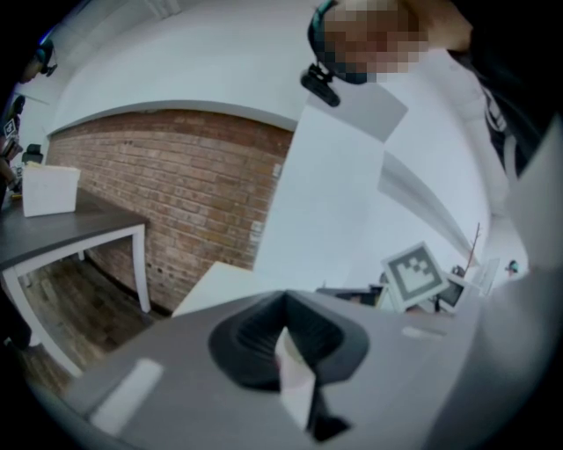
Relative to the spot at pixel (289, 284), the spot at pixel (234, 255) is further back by 165 millimeters.
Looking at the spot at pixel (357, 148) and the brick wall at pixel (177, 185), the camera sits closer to the spot at pixel (357, 148).
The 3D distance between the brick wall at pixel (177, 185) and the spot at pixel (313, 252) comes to 763 millimeters.
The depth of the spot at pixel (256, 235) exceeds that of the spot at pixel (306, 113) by 243 millimeters.
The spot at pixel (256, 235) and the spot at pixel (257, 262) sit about 196 millimeters from each other.
